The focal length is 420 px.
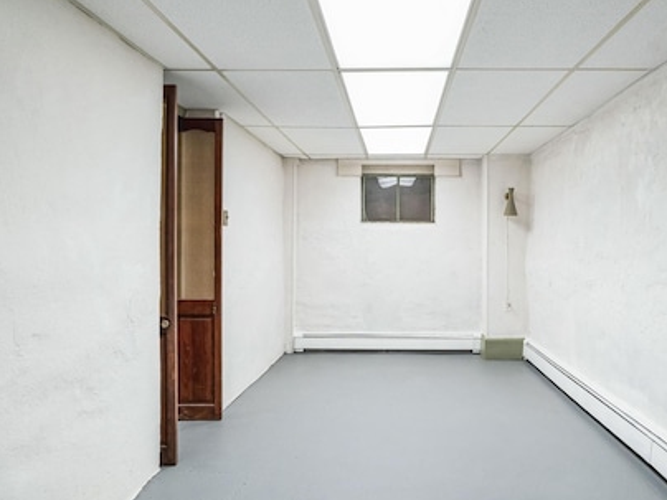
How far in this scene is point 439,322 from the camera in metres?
5.61

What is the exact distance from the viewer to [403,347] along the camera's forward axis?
5.66 meters

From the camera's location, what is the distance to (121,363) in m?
2.46

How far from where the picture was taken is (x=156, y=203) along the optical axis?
277 centimetres

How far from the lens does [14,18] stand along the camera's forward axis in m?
1.85

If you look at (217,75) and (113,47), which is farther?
(217,75)

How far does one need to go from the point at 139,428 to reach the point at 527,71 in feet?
10.3

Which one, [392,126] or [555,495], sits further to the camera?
[392,126]

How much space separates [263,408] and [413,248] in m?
2.88

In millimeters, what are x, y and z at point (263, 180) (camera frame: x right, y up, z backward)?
(-746, 778, -4954)

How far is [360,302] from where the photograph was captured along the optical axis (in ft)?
18.9

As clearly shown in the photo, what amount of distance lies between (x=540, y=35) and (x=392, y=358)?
4193mm

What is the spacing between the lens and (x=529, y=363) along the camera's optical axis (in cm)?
494

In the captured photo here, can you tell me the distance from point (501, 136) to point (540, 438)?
284 cm

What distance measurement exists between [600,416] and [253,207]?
381 cm

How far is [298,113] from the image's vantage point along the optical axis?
3609 mm

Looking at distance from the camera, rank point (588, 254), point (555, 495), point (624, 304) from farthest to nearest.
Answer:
point (588, 254), point (624, 304), point (555, 495)

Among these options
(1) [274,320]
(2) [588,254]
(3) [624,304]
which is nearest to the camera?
(3) [624,304]

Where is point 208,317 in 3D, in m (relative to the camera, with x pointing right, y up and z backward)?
(-0.99, -0.56, -3.66)

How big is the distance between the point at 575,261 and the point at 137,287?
3638 millimetres

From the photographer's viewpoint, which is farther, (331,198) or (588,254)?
(331,198)

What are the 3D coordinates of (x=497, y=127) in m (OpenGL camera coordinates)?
(1.57, 1.15, -3.83)

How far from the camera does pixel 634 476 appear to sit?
241cm
